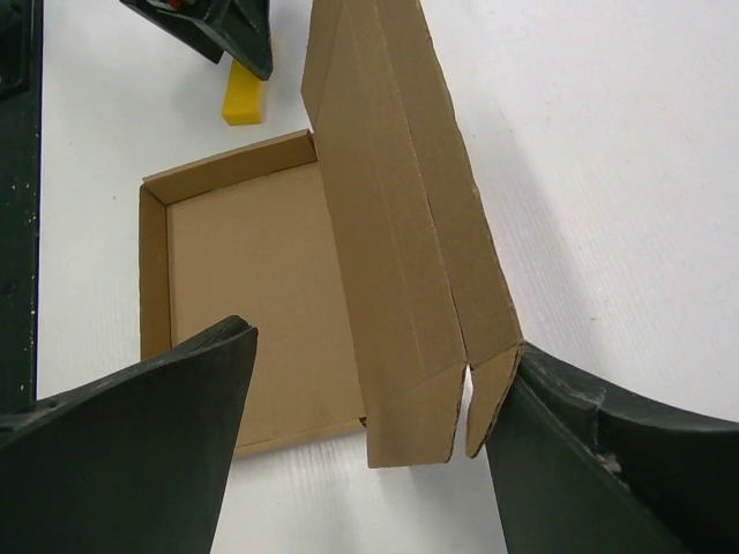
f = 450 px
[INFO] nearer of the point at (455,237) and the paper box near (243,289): The point at (455,237).
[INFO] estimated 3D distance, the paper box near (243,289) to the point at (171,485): 23.8 cm.
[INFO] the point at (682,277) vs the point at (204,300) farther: The point at (204,300).
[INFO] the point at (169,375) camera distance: 9.3 cm.
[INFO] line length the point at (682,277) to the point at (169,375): 28.9 cm.
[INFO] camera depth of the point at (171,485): 8.9 cm.
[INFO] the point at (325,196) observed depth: 31.8 cm.
